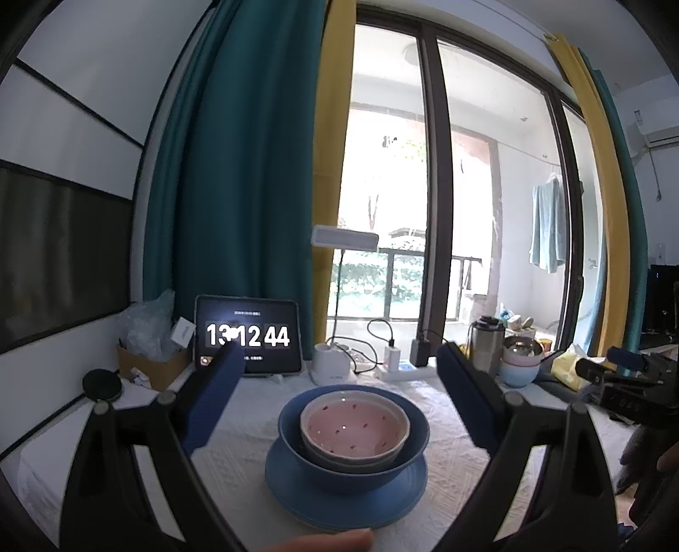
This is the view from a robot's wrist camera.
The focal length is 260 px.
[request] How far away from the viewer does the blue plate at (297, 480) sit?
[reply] about 0.230 m
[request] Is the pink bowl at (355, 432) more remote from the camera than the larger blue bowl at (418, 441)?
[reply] yep
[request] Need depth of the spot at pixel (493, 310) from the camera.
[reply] about 2.276 m
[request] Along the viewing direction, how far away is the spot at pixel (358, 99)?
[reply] about 1.691 m
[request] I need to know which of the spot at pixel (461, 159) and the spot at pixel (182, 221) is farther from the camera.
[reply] the spot at pixel (461, 159)
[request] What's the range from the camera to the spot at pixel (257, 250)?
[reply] about 0.611 m
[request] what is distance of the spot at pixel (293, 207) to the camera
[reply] about 0.576 m
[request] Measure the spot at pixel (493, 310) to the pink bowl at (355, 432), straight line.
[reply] about 2.536 m
